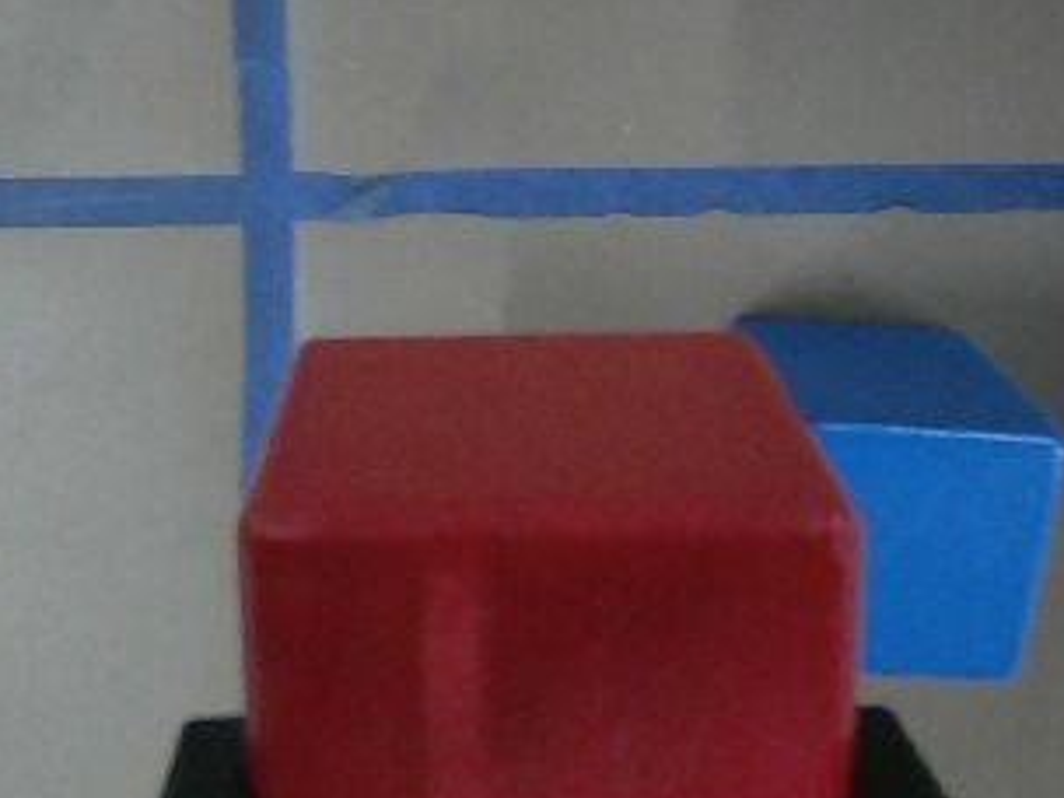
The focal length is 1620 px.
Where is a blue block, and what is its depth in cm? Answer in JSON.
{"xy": [915, 477], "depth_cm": 27.8}
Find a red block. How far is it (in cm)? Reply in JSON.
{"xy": [547, 687], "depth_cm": 12.9}
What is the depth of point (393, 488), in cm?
13.0
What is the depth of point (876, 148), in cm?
31.2
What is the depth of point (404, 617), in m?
0.127
